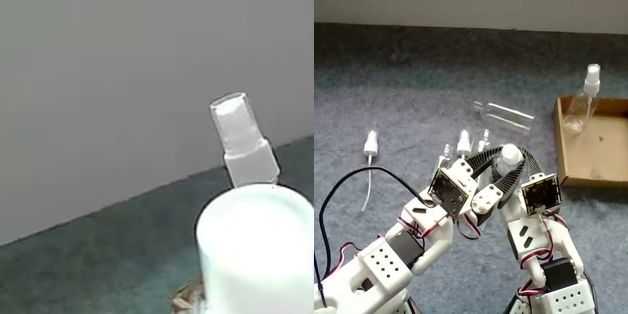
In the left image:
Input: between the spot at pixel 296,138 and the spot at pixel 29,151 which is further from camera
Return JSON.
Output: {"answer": "spot at pixel 296,138"}
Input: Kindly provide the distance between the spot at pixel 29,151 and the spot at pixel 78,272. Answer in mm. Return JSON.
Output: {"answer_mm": 100}
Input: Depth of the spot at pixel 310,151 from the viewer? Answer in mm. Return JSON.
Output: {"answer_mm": 674}
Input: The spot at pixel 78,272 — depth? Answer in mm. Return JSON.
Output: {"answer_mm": 479}
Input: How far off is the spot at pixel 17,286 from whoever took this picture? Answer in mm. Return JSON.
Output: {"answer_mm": 471}
